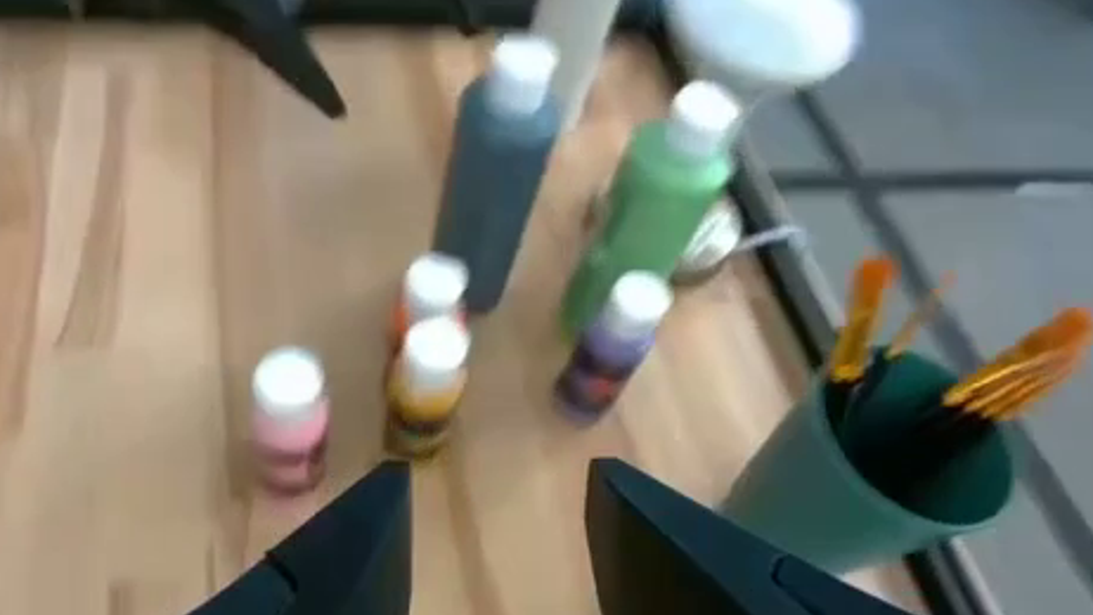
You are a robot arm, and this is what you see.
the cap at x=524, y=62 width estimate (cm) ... 2.6
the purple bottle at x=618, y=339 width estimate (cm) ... 3.0
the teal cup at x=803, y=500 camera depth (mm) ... 323
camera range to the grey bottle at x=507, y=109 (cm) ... 34.9
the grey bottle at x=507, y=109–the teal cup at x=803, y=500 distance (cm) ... 21.3
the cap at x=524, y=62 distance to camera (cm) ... 33.8
